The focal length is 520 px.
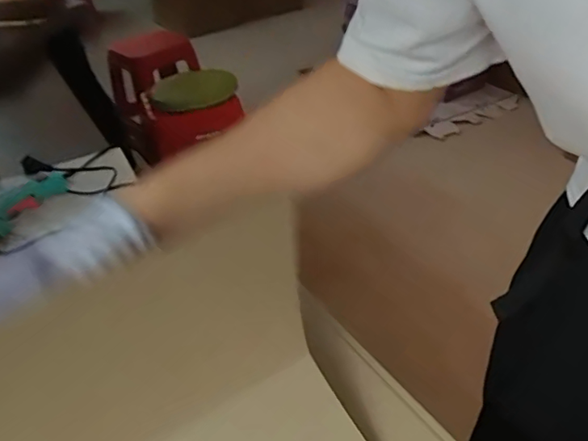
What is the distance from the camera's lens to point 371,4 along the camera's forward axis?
331 millimetres

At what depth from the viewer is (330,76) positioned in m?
0.364

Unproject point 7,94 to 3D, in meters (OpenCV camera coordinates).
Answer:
(-0.841, -0.369, 1.547)

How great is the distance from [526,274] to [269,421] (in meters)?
0.301

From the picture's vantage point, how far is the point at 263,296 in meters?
0.325

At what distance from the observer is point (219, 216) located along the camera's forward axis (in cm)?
28.5

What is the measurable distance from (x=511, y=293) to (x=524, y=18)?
0.329 meters

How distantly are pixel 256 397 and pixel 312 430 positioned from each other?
0.152 ft

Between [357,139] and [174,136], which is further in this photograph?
[174,136]

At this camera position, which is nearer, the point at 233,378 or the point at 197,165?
the point at 197,165

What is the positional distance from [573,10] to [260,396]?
28.3cm

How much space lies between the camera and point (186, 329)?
312 mm

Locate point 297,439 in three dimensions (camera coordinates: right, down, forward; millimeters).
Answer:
(2, 149, 355)

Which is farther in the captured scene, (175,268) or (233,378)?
(233,378)

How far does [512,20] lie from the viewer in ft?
0.881

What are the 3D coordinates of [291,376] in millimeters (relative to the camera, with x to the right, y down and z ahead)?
(-1, 106, 356)

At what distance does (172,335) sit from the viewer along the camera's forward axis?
1.018ft

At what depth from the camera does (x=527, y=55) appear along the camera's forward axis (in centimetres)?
27.5

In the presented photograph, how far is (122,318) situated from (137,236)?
51mm

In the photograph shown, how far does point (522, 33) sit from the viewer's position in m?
0.268

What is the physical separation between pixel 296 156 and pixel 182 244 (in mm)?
91

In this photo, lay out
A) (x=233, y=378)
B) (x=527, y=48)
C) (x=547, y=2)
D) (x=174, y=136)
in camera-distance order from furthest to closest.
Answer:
1. (x=174, y=136)
2. (x=233, y=378)
3. (x=527, y=48)
4. (x=547, y=2)

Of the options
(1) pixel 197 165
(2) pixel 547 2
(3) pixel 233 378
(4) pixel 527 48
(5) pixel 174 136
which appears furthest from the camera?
(5) pixel 174 136
